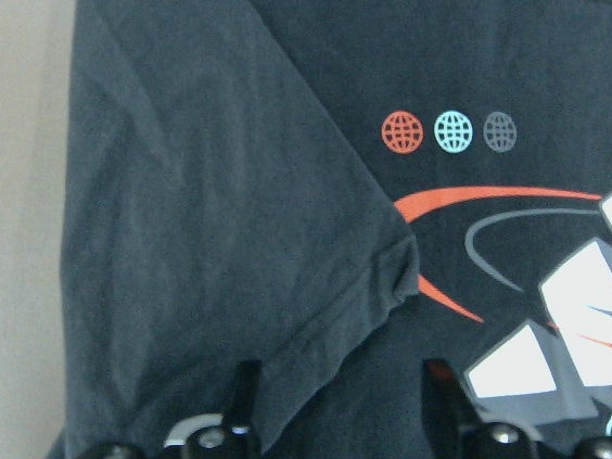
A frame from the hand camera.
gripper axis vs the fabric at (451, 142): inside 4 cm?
no

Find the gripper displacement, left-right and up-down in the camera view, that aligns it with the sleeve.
left: 3.8 cm, up: 4.5 cm

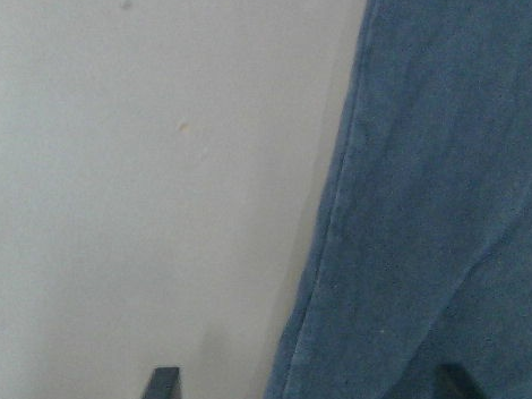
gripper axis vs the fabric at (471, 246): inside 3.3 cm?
no

